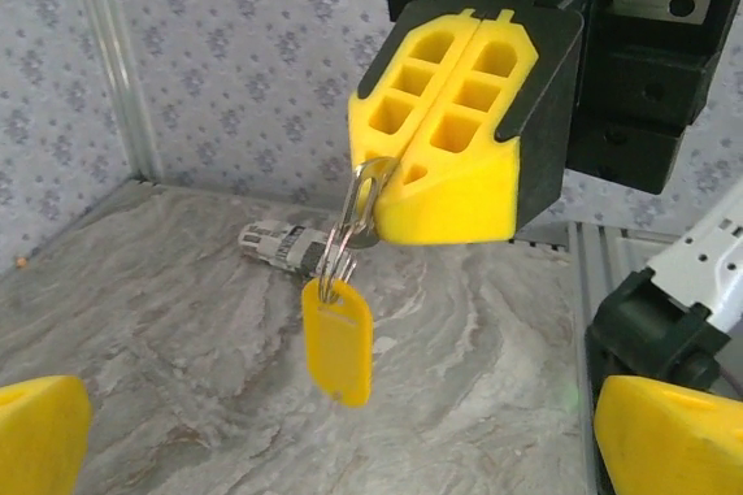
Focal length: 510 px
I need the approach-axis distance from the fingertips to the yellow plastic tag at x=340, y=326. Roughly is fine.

Approx. 0.04 m.

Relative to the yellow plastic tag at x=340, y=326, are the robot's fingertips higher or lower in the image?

Lower.

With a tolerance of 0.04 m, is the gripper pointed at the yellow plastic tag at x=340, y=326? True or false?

True.

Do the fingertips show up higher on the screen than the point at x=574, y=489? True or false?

True.

